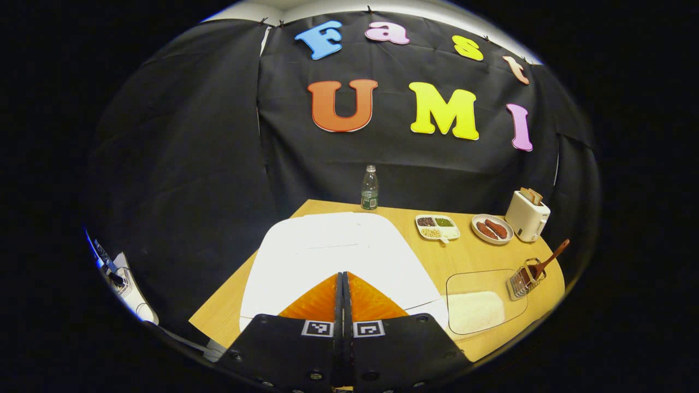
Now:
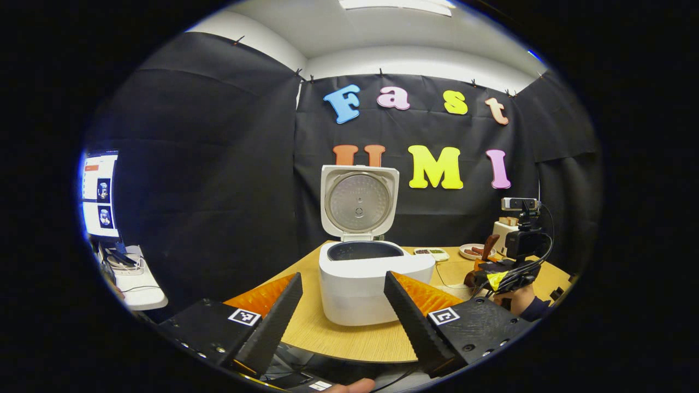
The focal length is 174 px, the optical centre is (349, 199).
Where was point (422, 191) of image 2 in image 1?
[427, 138]
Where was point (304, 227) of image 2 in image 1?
[281, 185]
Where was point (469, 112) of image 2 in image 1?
[486, 60]
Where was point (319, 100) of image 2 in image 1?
[289, 40]
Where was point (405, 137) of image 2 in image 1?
[405, 73]
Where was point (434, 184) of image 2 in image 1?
[444, 131]
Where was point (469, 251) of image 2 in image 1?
[483, 227]
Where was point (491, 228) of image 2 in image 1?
[509, 196]
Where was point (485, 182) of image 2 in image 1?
[504, 137]
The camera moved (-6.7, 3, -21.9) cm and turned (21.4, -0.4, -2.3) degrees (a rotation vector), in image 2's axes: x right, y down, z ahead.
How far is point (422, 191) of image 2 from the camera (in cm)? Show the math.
Match in image 1: (427, 138)
Lens distortion: too large to triangulate
Depth by eye ≈ 94.2 cm
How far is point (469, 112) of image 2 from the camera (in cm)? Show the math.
Match in image 1: (486, 60)
Lens distortion: too large to triangulate
Depth by eye ≈ 86.0 cm
